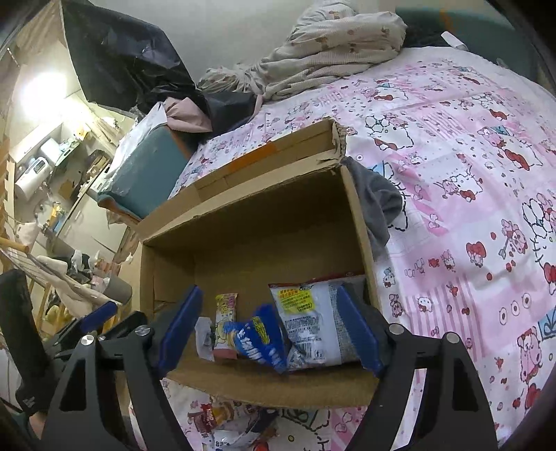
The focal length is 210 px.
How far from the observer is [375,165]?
308 millimetres

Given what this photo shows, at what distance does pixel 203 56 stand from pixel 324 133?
4.857 feet

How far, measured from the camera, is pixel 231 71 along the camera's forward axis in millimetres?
869

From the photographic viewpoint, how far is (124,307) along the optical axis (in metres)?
1.385

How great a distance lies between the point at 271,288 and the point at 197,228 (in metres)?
0.110

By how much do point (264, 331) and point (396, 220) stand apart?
0.693ft

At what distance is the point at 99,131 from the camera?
2.065 metres

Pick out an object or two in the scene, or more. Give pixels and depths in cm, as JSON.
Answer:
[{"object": "white bag", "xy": [309, 319], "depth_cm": 19.5}, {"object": "box", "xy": [243, 222], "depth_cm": 24.0}, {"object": "cartoon bar", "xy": [224, 323], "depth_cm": 26.0}, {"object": "blue bag", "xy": [259, 338], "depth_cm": 18.5}, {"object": "grey cloth", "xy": [379, 205], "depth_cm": 24.0}]

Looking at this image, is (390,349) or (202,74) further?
(202,74)

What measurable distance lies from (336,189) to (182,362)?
30.7cm

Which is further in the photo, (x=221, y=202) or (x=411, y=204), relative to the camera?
(x=411, y=204)

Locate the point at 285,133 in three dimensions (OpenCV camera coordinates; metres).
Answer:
(0.044, -0.268, 0.543)

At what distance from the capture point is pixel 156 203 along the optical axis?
613mm

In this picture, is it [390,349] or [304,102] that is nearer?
[390,349]

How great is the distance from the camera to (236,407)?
0.658ft

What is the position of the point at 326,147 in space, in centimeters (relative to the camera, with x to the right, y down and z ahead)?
(8.9, -13.0, 31.0)

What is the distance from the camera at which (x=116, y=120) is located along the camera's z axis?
2304 mm

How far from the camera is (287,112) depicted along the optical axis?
0.664 meters
